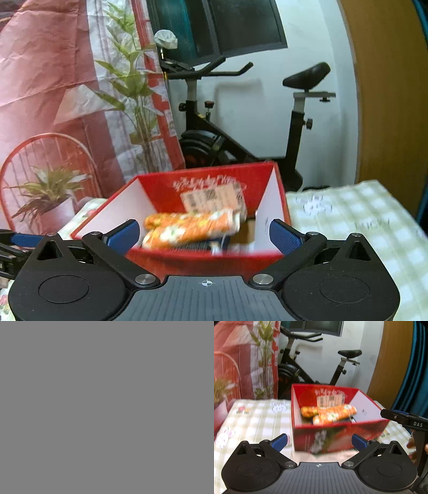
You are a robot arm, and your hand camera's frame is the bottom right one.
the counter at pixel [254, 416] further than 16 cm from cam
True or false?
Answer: True
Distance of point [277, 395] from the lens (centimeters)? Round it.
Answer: 102 cm or so.
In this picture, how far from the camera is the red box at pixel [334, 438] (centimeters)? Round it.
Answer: I'd estimate 24 cm.
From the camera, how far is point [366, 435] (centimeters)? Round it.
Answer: Maybe 27 cm.
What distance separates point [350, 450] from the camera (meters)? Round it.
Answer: Around 0.30 m.
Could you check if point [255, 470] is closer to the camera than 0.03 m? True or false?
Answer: False
